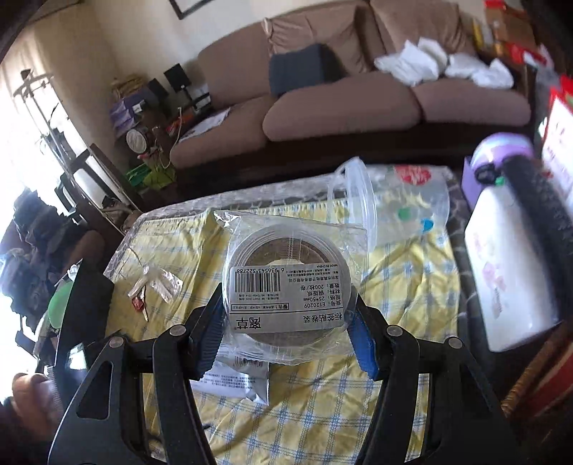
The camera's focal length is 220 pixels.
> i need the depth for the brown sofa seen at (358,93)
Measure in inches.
28.7 inches
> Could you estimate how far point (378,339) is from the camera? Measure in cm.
7.1 centimeters
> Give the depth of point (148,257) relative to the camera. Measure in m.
0.470 meters
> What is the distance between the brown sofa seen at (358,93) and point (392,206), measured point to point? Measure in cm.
76.2 centimeters
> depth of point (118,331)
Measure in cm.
34.1 centimeters
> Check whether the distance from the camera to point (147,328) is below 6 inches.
No
